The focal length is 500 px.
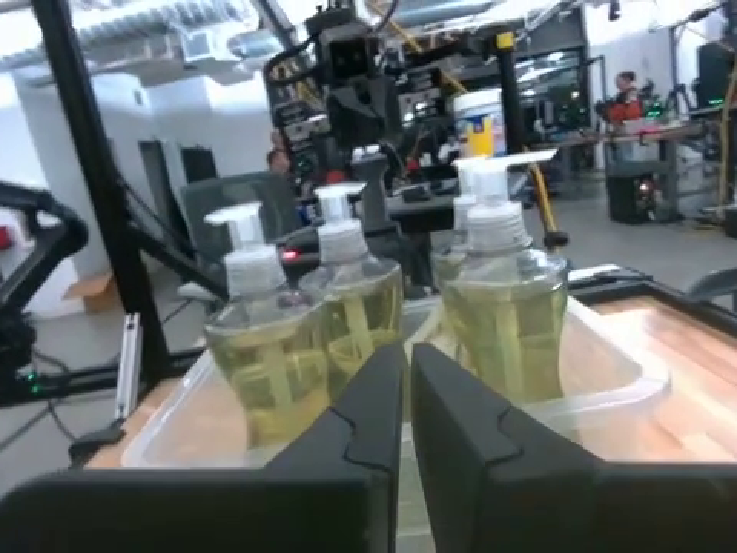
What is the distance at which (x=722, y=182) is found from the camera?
426.9 cm

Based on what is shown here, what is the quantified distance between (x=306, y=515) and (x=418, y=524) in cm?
21.5

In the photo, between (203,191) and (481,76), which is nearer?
(481,76)

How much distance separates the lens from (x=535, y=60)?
233.08 inches

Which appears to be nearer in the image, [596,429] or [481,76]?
[596,429]

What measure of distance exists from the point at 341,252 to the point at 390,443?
8.92 inches

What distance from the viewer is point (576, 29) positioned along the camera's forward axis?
18.643 feet

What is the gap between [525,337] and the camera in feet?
0.765

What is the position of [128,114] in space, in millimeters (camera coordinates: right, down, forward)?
(-2890, -1944, 5892)

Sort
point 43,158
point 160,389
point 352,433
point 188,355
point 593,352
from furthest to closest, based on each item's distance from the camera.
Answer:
point 43,158 → point 188,355 → point 160,389 → point 593,352 → point 352,433

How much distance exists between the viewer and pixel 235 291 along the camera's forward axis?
24.0cm

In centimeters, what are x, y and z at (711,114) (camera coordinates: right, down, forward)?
(294.8, -139.1, 430.6)

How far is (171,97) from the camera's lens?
5982 mm

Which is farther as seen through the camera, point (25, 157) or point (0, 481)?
point (25, 157)

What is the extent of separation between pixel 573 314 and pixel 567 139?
6.266 meters

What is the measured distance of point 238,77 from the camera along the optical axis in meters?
5.980

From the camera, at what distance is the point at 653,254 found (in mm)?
3885

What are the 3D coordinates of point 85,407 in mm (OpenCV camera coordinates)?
(-459, 213, 788)

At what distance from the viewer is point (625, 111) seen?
215.02 inches

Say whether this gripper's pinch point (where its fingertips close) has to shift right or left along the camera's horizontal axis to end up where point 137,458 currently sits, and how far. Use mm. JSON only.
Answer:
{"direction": "left", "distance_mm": 114}

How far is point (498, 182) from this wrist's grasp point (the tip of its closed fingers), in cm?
15.1

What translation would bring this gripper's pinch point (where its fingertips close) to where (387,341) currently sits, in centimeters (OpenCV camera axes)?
(0.3, 1.9, 18.2)

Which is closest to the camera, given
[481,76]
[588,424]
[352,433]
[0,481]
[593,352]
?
[352,433]

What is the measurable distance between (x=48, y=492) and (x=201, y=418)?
28.3 centimetres

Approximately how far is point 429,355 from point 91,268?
22.701 ft

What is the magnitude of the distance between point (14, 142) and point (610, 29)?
6.415 meters

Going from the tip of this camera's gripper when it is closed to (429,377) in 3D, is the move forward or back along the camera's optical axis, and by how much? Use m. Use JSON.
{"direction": "back", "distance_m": 0.023}
